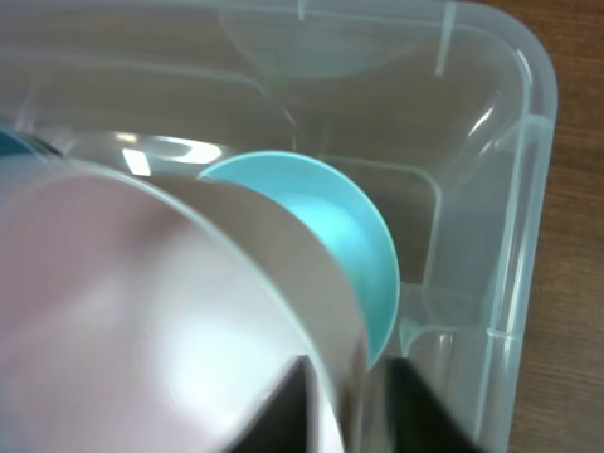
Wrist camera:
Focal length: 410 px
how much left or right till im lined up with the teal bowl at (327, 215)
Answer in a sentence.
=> The sideways correction needed to align the end effector with the teal bowl at (327, 215) is 0.015 m left.
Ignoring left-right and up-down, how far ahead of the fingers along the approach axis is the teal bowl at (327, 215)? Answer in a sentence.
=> Only counting the approach direction, the teal bowl at (327, 215) is forward of the fingertip plane by 0.093 m.
